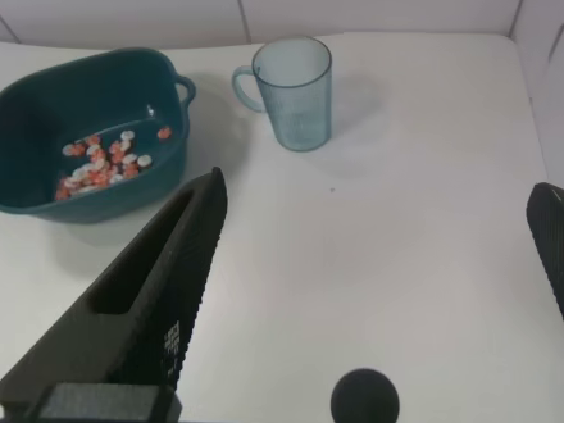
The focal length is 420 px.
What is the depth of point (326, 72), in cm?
42.2
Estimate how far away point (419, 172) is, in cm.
48.7
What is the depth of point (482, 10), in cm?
59.8
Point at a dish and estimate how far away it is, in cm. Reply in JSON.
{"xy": [80, 131], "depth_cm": 53.4}
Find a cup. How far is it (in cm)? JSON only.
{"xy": [295, 95], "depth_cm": 42.4}
